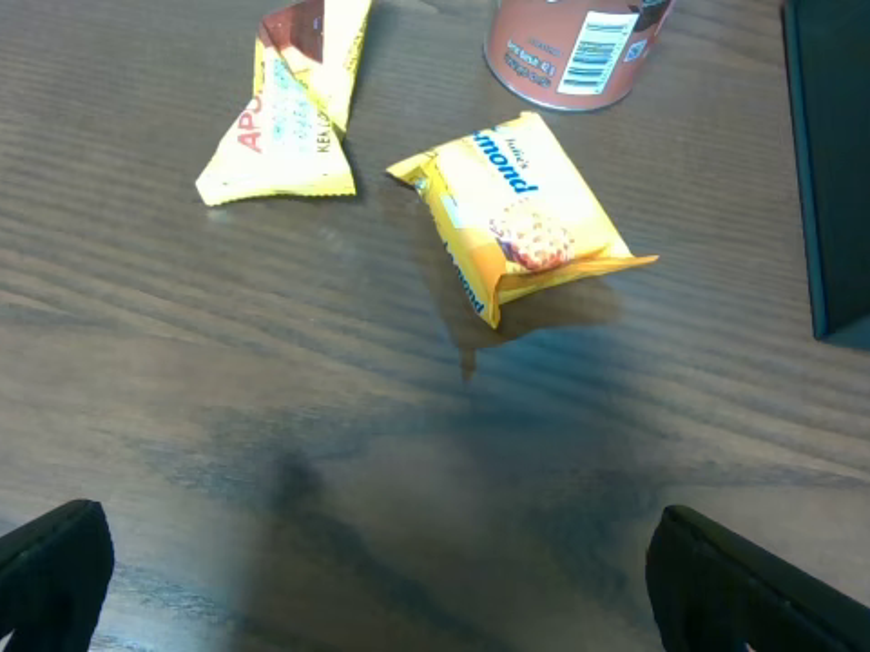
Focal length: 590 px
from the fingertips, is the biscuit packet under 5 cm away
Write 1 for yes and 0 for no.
0
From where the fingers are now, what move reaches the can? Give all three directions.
right: 7.2 cm, up: 7.1 cm, forward: 16.8 cm
